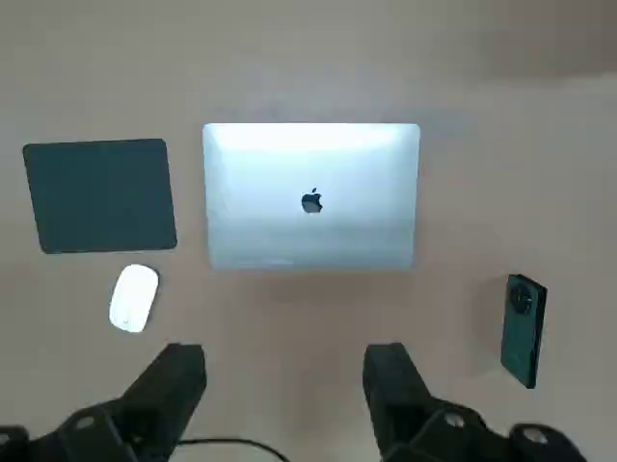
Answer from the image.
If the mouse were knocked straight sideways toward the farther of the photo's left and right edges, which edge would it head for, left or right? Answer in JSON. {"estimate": "right"}
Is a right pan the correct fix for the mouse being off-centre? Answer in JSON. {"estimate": "no"}
